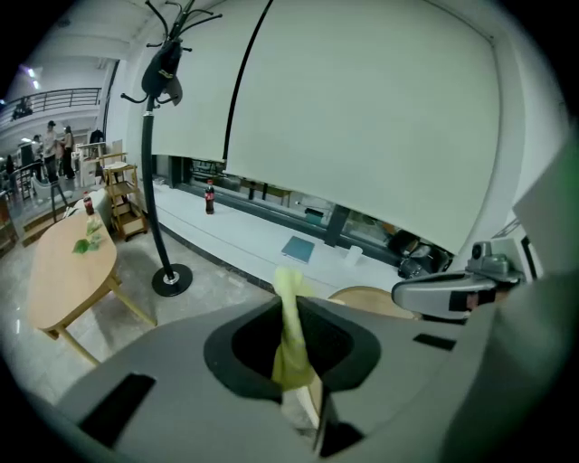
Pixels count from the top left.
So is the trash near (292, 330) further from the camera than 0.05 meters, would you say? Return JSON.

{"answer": true}

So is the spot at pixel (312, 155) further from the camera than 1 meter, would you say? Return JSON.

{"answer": false}

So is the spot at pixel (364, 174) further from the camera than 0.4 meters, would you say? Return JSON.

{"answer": true}

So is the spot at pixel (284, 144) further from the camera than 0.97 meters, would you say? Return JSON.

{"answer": false}

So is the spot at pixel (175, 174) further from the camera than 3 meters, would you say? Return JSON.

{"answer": false}

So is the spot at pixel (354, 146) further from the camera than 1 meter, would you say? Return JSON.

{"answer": false}

